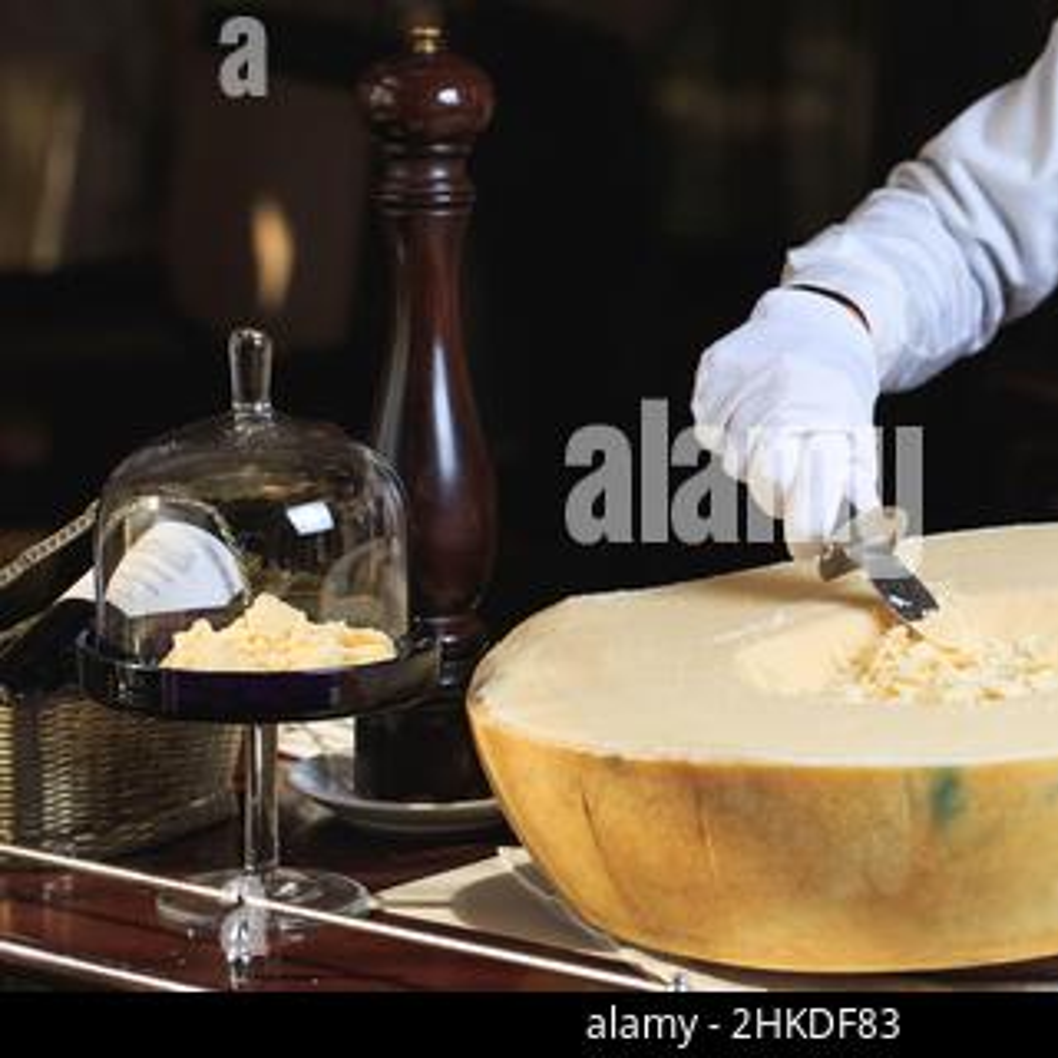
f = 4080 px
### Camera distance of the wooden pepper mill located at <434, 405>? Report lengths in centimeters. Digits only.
210.8

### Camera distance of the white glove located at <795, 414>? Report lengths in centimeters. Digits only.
212.0

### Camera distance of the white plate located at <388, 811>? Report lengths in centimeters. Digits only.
209.6

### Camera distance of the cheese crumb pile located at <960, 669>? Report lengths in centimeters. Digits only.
193.5

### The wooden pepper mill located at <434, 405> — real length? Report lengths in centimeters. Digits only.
40.0

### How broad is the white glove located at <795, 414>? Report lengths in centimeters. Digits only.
9.5

